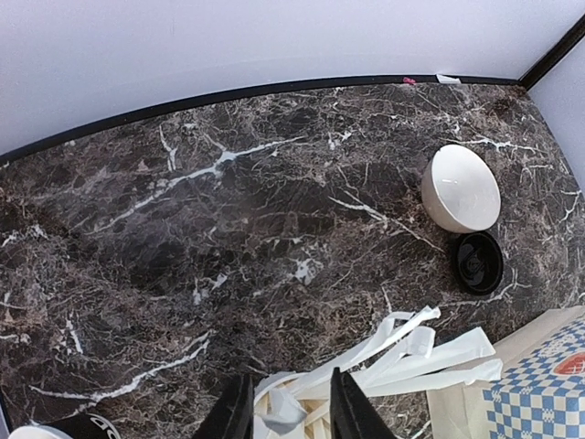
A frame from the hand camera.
viewer distance to point (202, 246)	328 millimetres
direct distance point (67, 230)–point (336, 34)	426 millimetres
point (201, 272) distance to camera	319 millimetres
depth reading for point (292, 155)	384 millimetres
